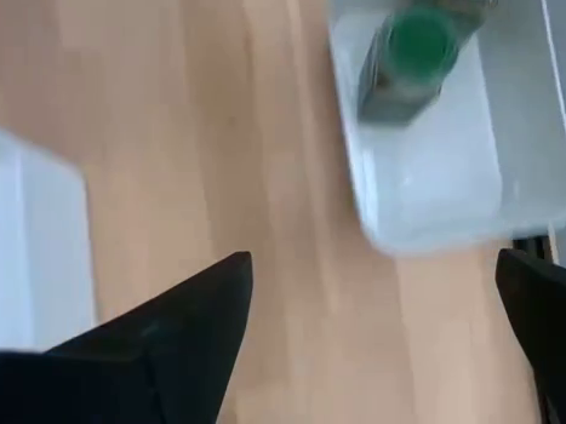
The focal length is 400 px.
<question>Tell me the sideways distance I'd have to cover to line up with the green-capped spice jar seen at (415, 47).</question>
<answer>Right 3.4 centimetres</answer>
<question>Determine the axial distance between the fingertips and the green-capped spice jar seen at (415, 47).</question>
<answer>13.4 centimetres</answer>
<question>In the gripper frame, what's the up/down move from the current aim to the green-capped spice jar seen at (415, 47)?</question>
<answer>Up 6.1 centimetres</answer>
